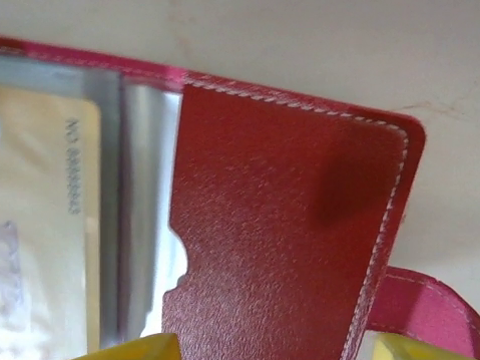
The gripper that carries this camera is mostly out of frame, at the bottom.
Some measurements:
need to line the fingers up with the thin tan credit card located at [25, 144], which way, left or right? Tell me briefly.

Left, I think.

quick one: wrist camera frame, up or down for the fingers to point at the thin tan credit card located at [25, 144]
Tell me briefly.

I'd say up.

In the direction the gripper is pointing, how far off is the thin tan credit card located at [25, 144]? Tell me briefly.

It's 2.4 centimeters.

